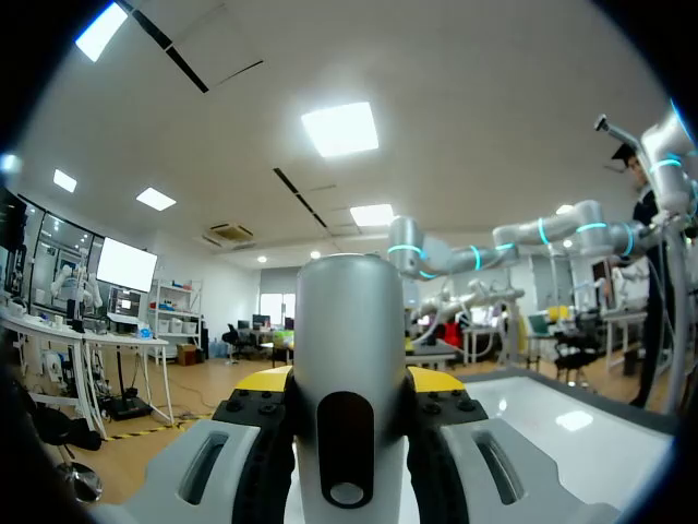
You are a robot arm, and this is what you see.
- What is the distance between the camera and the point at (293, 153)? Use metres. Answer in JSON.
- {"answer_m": 2.140}
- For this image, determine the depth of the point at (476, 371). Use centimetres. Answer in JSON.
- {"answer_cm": 319.3}
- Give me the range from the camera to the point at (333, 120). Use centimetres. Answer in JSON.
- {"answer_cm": 164.2}
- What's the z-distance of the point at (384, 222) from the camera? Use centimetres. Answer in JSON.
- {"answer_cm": 377.8}
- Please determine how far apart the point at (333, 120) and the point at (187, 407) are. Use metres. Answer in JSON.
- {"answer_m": 3.061}
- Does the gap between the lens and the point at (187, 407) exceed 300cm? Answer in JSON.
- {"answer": false}
